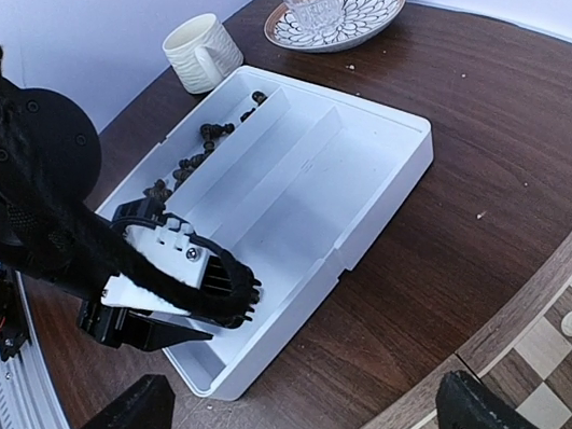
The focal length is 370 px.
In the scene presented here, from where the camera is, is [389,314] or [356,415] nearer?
[356,415]

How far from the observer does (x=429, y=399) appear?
7.57 inches

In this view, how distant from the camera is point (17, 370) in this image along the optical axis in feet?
1.196

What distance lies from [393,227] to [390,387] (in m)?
0.128

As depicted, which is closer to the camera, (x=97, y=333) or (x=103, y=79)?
(x=97, y=333)

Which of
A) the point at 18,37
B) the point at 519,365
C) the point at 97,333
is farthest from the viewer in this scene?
the point at 18,37

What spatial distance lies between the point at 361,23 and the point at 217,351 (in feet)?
1.466

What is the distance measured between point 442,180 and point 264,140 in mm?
195

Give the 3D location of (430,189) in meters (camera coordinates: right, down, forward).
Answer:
(0.124, -0.021, 0.297)

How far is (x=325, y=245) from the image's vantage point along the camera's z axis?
30.2 centimetres

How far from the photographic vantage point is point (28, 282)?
0.452 m

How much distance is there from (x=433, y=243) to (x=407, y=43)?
280mm

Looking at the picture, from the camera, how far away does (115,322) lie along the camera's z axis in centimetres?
20.1

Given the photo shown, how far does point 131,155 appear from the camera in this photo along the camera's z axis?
19.76 inches

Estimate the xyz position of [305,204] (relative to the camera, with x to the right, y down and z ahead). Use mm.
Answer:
(18, -9, 333)

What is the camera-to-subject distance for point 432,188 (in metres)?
0.296

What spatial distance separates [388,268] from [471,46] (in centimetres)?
29.8

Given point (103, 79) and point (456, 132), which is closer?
point (456, 132)

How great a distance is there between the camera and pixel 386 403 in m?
0.222

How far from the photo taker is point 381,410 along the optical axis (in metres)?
0.221

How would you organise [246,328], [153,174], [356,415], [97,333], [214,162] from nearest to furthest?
[97,333] → [356,415] → [246,328] → [214,162] → [153,174]

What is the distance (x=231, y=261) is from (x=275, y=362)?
0.126 metres

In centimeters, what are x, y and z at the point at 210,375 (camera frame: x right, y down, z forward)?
(-6.2, 13.1, 27.3)
